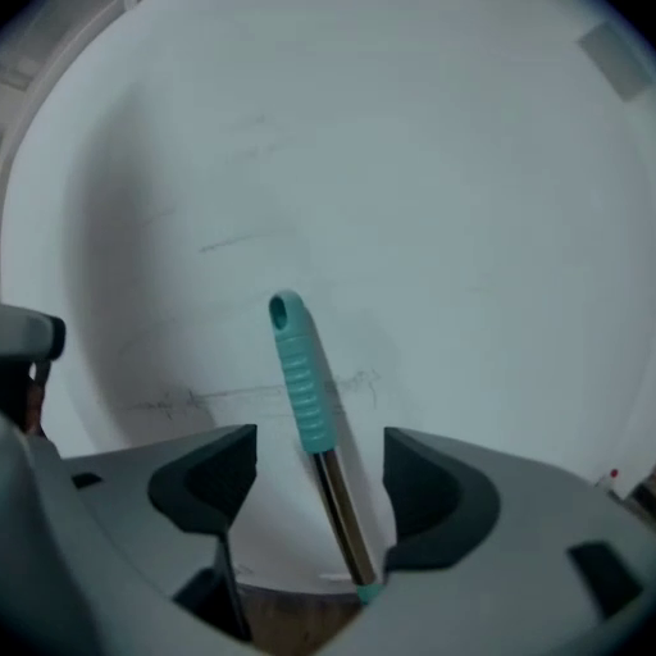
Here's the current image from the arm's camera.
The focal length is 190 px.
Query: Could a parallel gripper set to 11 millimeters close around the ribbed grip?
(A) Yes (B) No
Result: (B) No
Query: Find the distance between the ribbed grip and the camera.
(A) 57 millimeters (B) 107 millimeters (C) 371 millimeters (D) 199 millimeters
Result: (B) 107 millimeters
